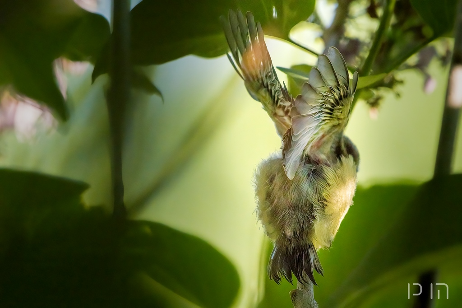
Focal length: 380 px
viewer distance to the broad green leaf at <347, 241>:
0.165 m.
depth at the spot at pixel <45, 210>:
0.129 m.
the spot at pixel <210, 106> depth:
0.145 m.
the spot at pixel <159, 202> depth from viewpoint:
0.141 m.
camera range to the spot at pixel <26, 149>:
0.127 m.
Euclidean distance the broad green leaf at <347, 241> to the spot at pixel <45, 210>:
0.120 m.
